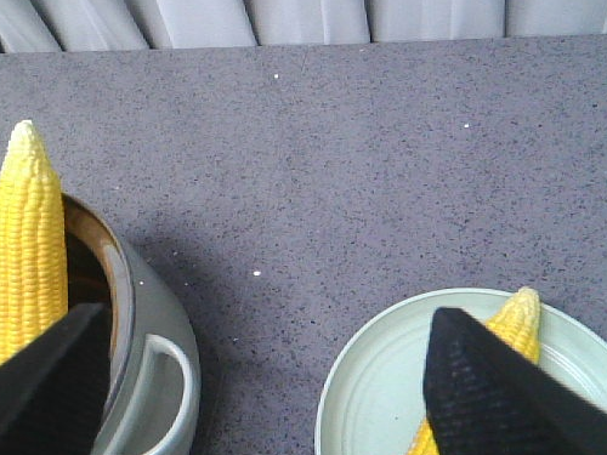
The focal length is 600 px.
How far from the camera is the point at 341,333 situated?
0.444 meters

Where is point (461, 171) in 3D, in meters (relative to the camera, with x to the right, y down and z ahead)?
(0.131, -0.047, 0.506)

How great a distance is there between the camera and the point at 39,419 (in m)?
0.087

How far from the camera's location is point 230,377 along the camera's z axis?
0.441 m

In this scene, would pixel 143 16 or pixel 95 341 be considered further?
pixel 143 16

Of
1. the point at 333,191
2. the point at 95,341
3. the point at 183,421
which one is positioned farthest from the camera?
the point at 333,191

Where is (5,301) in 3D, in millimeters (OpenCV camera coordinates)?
(-175, 44, 349)

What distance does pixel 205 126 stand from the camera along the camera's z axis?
1.942 ft

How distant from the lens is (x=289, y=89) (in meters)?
0.602

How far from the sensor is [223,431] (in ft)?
1.380

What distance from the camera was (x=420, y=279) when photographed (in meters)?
0.454

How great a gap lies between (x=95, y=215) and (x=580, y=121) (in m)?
0.395

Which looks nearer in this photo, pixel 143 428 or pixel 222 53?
pixel 143 428

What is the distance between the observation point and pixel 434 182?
0.505m

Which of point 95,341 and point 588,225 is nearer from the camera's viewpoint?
point 95,341

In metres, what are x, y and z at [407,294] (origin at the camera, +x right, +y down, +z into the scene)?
(0.076, 0.049, 0.450)

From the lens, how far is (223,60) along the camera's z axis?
0.645 m

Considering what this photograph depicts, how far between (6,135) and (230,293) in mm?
344

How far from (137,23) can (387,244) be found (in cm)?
39.4

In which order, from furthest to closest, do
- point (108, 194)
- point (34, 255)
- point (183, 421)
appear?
point (108, 194) > point (34, 255) > point (183, 421)

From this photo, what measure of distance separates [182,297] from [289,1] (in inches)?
12.69

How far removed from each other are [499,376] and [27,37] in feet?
2.440

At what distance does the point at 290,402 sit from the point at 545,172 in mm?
268
